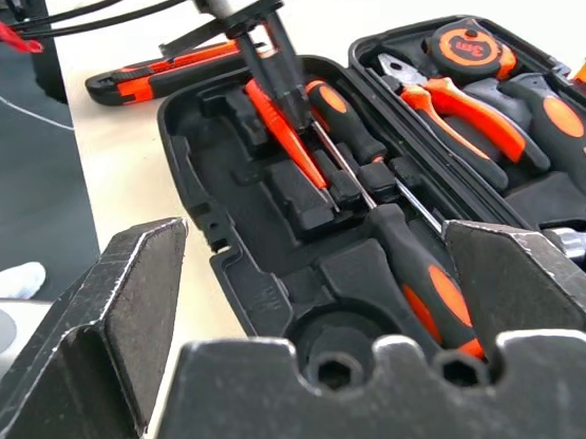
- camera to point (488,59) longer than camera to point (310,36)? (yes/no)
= No.
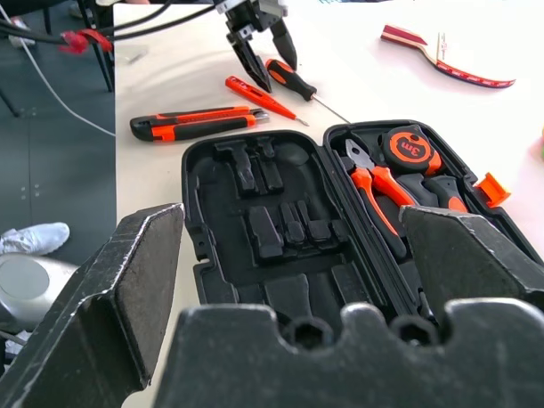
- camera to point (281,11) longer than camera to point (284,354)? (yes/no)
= Yes.
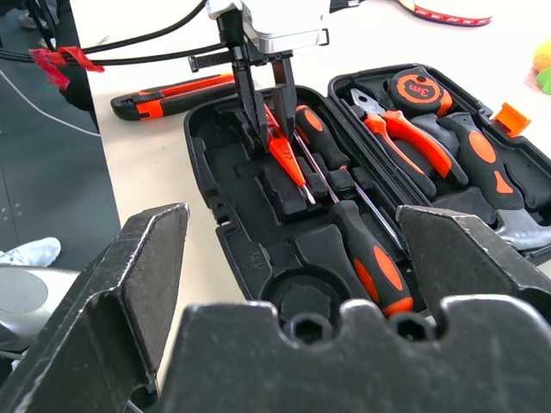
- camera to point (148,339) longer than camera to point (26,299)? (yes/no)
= No.
